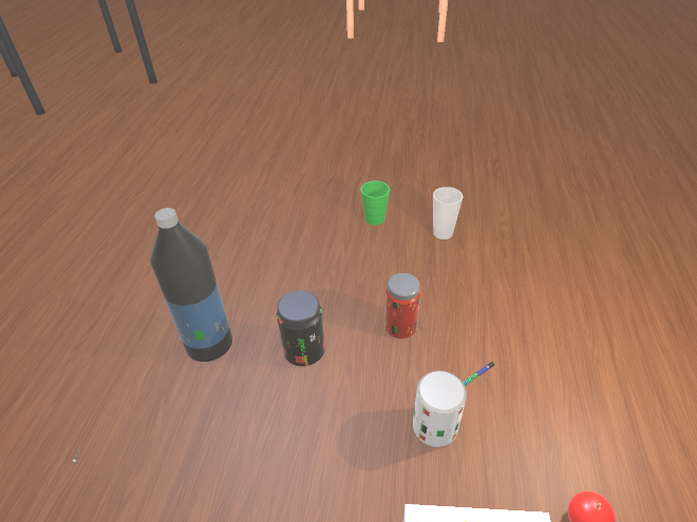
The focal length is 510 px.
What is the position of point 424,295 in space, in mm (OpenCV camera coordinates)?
(158, 73, 1048)

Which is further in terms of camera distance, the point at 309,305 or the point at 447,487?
the point at 309,305

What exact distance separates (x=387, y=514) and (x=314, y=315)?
12.57 inches

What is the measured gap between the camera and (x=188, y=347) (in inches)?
36.26

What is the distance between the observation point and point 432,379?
2.535 ft

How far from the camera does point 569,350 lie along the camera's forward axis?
937mm

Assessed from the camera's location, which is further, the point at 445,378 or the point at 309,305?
the point at 309,305

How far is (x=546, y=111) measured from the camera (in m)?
1.63

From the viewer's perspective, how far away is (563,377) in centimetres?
89.6

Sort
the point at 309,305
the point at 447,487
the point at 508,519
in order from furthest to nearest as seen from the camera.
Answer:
the point at 309,305
the point at 447,487
the point at 508,519

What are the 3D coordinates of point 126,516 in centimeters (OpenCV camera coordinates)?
(-32.2, 37.1, 74.7)

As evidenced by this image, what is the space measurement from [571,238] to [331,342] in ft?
2.05

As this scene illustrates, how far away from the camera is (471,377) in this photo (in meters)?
0.89

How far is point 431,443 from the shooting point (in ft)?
2.62

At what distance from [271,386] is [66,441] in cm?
33.6

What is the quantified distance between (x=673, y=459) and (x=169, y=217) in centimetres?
85.9

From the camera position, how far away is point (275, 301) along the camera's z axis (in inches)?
41.25
